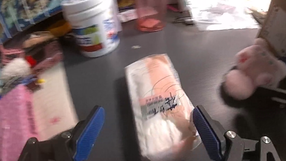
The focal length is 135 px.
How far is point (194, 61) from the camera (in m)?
0.185
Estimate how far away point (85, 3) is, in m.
0.136
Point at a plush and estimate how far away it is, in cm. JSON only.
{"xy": [255, 73], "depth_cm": 12.5}
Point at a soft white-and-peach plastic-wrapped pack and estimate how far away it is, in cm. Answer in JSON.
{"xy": [160, 109], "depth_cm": 11.3}
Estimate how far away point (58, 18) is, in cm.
25.5
